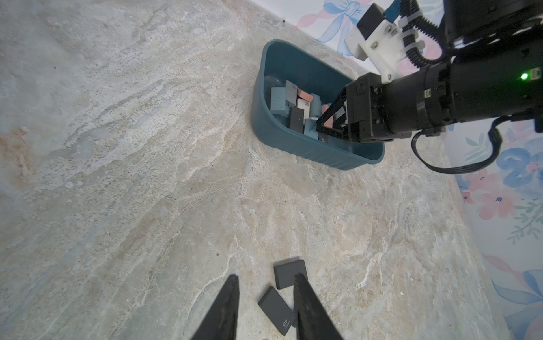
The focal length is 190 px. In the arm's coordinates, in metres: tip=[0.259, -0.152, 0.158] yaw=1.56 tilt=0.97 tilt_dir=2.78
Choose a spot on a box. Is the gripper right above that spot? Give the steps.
Box: at (294, 141)
Spot straight below the gripper: (210, 270)
Offset right in the image ≈ 0.088 m
Offset up in the image ≈ 0.152 m
Image right, in the arm's axes = (cos(yaw), sin(yaw)) = (cos(1.56), sin(1.56)) = (0.011, 1.000)
Image up, in the arm's axes = (-sin(yaw), cos(yaw)) = (-1.000, 0.011)
Move = offset right * image right + offset up * image up = 0.088 * (0.011, 1.000) + 0.152 * (-1.000, 0.011) = (-0.151, 0.090) m
Goal = tip + move = (0.259, -0.152) + (-0.151, 0.090) = (0.108, -0.062) m
Distance to move = sqrt((-0.151)^2 + 0.090^2) = 0.176 m
Lined up (within 0.02 m)? 0.176 >= 0.02, so no
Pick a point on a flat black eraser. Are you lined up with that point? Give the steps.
Flat black eraser: at (288, 273)
Spot straight below the gripper: (210, 270)
Offset right in the image ≈ 0.097 m
Offset up in the image ≈ -0.005 m
Image right, in the arm's axes = (cos(yaw), sin(yaw)) = (cos(1.56), sin(1.56)) = (0.011, 1.000)
Image up, in the arm's axes = (-sin(yaw), cos(yaw)) = (-1.000, 0.011)
Move = offset right * image right + offset up * image up = 0.097 * (0.011, 1.000) + (-0.005) * (-1.000, 0.011) = (0.006, 0.097) m
Goal = tip + move = (0.259, -0.152) + (0.006, 0.097) = (0.265, -0.055) m
Distance to move = sqrt(0.006^2 + 0.097^2) = 0.097 m
Lined up (within 0.02 m)? 0.097 >= 0.02, so no
